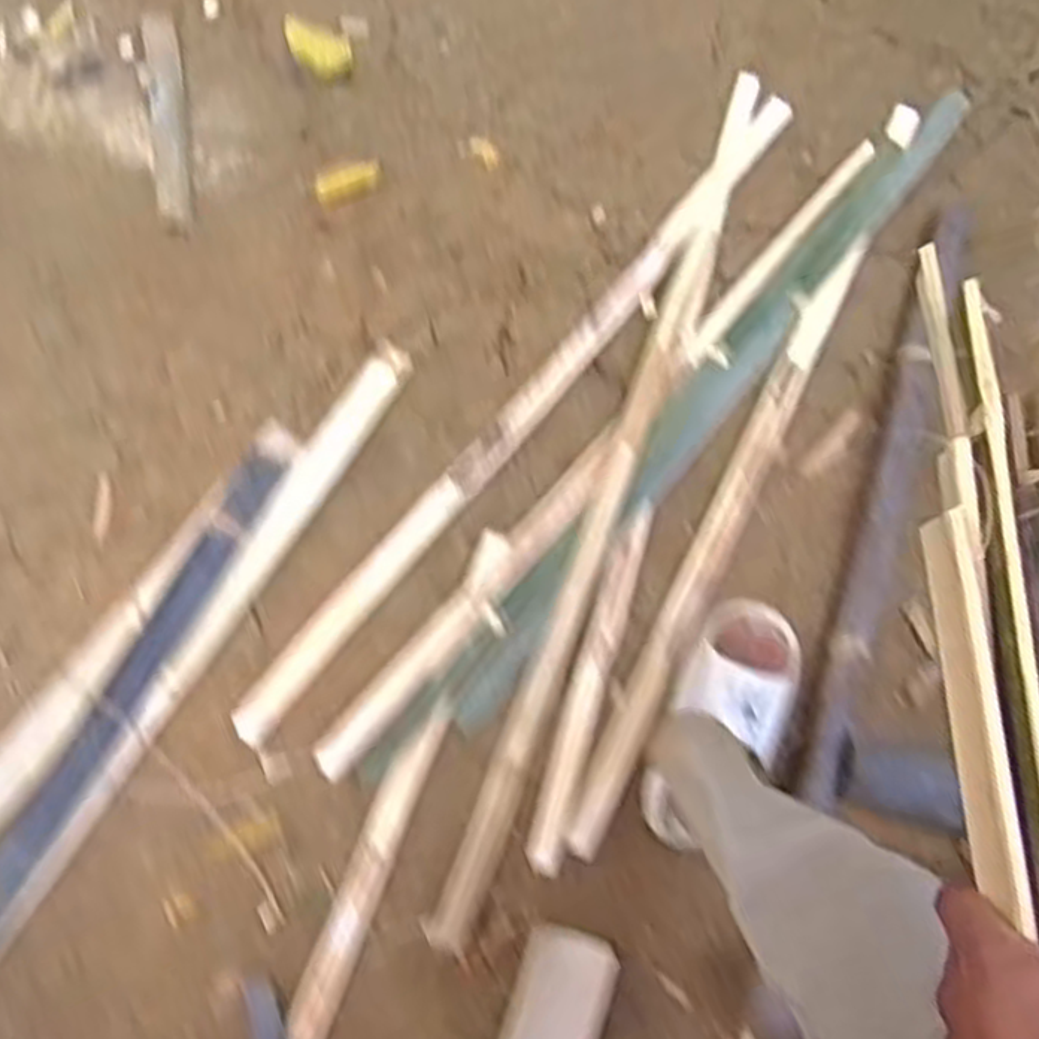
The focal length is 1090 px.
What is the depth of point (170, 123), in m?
1.405
